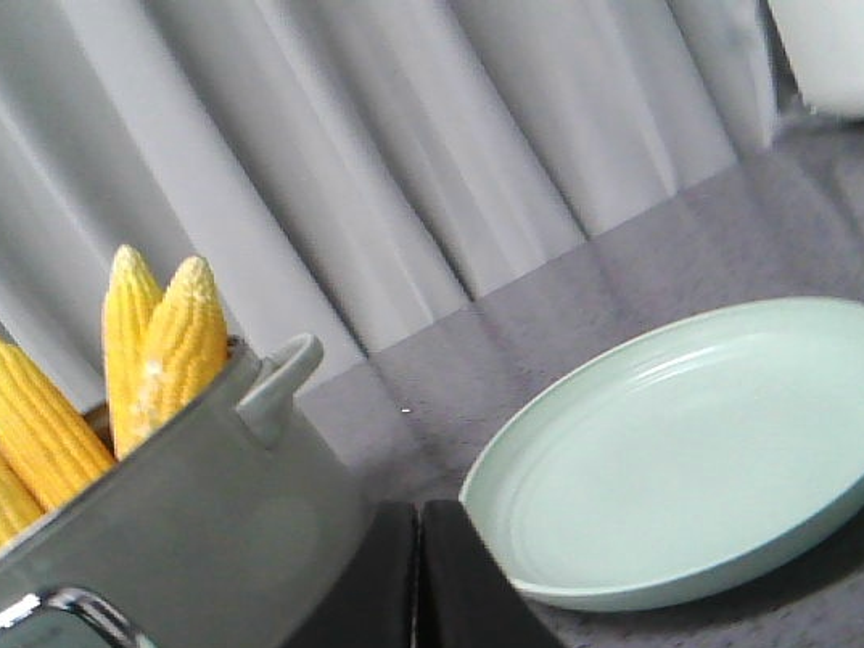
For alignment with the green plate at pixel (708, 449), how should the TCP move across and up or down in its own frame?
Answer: 12.5 cm to the right / 8.5 cm down
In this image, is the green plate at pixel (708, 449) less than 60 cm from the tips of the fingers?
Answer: Yes
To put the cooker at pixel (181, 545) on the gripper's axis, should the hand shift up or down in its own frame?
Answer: Down
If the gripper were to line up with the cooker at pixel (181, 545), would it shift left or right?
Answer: Left
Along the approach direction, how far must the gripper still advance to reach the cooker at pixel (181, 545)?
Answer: 17.0 cm
